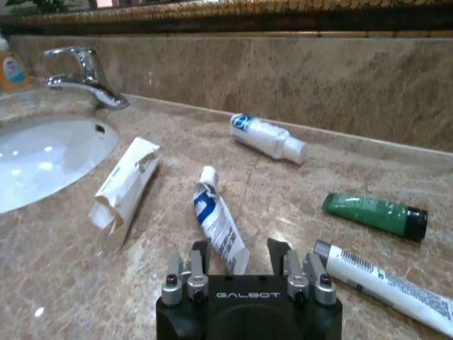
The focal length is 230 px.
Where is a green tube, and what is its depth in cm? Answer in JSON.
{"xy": [374, 214], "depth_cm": 24.3}
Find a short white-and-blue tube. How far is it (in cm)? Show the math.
Pixel: (268, 138)
Opposite edges: (230, 120), (304, 155)
Span in pixels = sqrt((304 - 230)^2 + (155 - 120)^2) = 82 px
True span ≈ 13.1 cm
Depth = focal length * true span / span in pixels = 230 * 13.1 / 82 = 36.7 cm
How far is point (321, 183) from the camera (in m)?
0.311
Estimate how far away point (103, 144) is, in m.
0.497
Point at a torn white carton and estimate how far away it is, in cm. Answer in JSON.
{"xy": [124, 190], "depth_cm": 27.3}
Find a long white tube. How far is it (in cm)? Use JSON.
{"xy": [386, 284], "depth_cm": 19.2}
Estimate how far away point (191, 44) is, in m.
0.494
